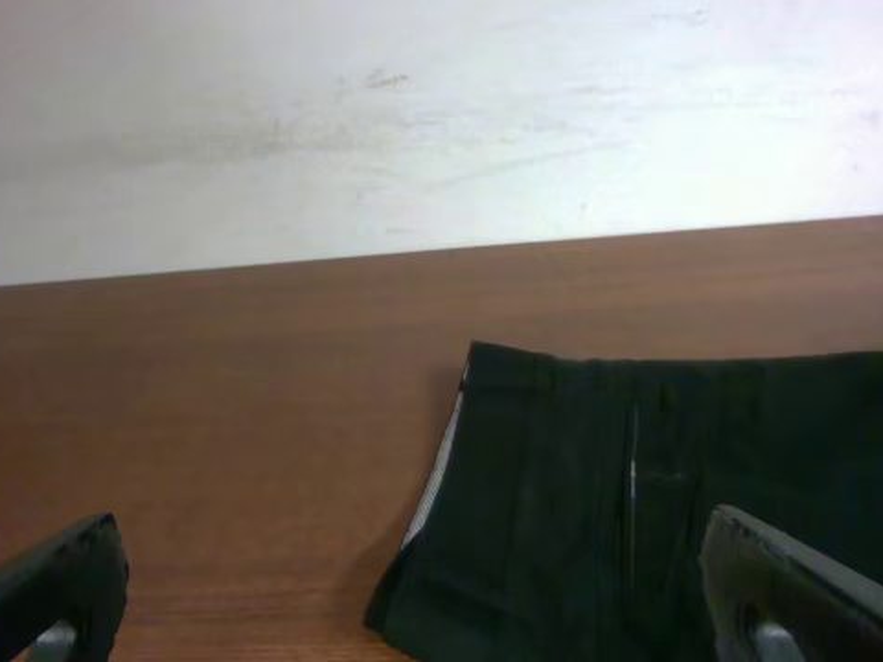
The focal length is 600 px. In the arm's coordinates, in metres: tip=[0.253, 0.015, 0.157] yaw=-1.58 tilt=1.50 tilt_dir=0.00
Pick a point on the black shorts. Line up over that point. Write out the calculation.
Black shorts: pixel (847, 442)
Where the gripper would land: below the picture
Gap right in the picture: about 0.231 m
Gap up in the picture: about 0.198 m
Picture right, in the arm's axes = (cos(yaw), sin(yaw)) = (cos(-1.58), sin(-1.58)) = (-0.009, -1.000)
Picture up, in the arm's axes = (-sin(yaw), cos(yaw)) = (1.000, -0.009)
Move = gap right * picture right + gap up * picture up = 0.231 * (-0.009, -1.000) + 0.198 * (1.000, -0.009) = (0.196, -0.233) m
Goal = tip + move = (0.253, 0.015) + (0.196, -0.233) = (0.449, -0.218) m
Distance to move = sqrt(0.196^2 + (-0.233)^2) = 0.304 m
Lined up already (within 0.02 m)? 0.304 >= 0.02, so no
